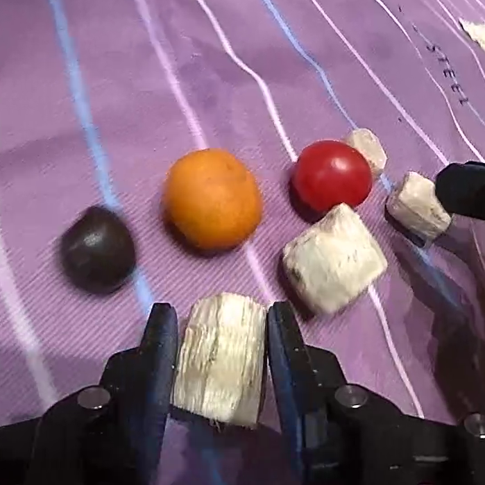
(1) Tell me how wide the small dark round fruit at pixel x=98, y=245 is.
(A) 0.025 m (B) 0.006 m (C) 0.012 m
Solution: A
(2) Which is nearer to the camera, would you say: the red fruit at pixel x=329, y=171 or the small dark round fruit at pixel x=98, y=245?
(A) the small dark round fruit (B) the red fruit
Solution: A
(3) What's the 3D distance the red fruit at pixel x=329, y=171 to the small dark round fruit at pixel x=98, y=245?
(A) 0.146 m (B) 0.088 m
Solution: B
